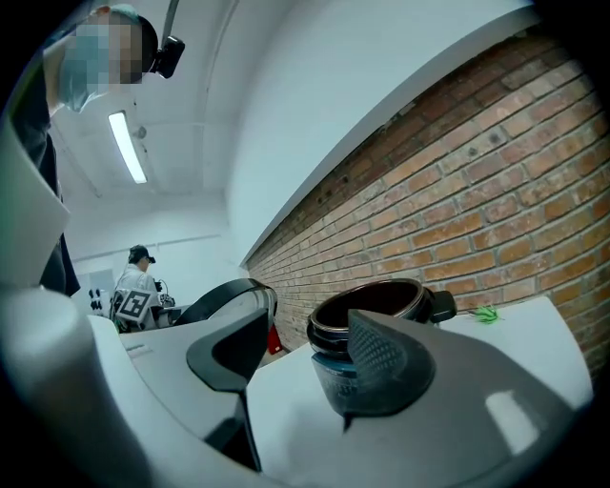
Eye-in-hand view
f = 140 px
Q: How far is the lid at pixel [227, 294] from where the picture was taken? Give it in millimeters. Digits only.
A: 168
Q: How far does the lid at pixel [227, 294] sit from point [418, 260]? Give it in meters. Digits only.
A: 0.535
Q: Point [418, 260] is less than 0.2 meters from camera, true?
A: no
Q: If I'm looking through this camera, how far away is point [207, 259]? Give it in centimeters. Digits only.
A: 241.4
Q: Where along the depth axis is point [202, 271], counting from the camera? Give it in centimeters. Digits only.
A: 230.4
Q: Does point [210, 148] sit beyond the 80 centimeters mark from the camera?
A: yes
